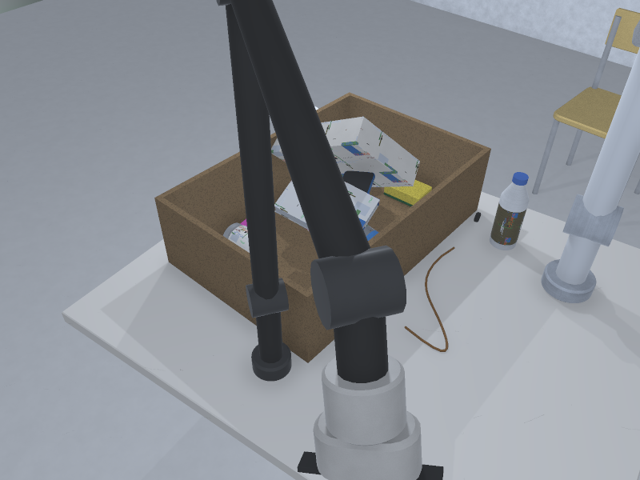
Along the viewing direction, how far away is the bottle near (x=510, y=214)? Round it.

approx. 121 centimeters

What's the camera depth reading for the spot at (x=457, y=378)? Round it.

approx. 102 centimeters

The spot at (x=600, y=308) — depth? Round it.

approx. 115 centimeters

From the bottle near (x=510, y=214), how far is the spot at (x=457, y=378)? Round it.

approx. 39 centimeters

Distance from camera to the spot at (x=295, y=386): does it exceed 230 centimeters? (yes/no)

no

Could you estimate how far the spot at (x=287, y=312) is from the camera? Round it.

approx. 100 centimeters

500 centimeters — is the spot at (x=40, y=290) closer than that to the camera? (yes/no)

yes

